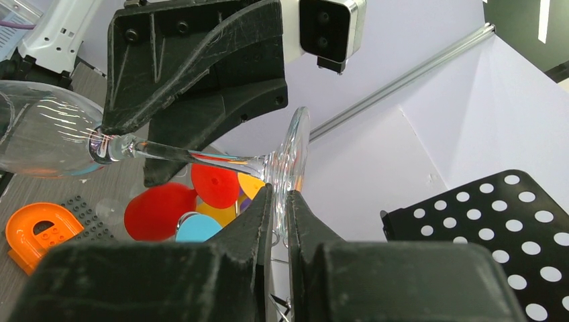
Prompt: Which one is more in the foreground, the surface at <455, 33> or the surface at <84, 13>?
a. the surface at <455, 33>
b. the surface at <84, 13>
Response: b

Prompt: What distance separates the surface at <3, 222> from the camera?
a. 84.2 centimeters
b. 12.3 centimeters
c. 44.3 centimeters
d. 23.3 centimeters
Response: c

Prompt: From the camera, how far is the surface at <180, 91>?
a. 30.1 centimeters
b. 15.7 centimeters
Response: b

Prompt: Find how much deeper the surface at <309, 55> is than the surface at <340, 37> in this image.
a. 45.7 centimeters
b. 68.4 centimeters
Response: b

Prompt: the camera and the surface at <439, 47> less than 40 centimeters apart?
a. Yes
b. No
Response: b

